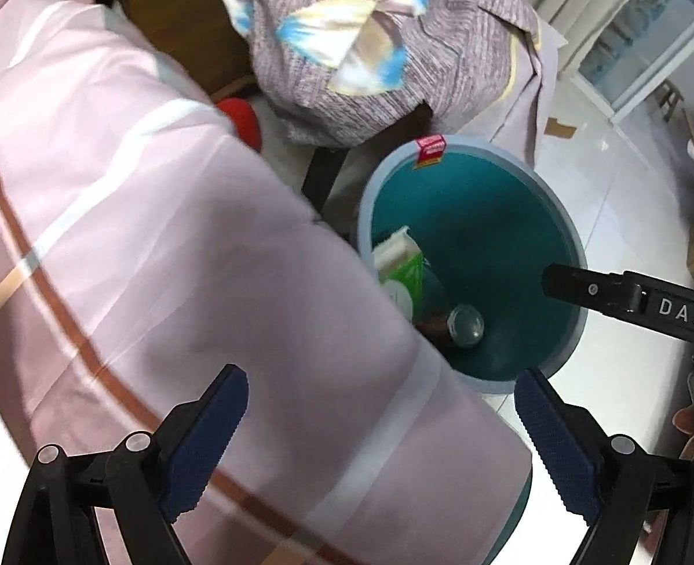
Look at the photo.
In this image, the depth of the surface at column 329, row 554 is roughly 12.9 centimetres.
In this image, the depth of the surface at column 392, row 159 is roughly 27.8 centimetres.
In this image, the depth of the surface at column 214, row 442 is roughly 8.7 centimetres.
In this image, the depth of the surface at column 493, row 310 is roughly 42.2 centimetres.
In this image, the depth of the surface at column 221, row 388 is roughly 9.5 centimetres.
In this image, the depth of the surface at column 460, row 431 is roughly 15.8 centimetres.
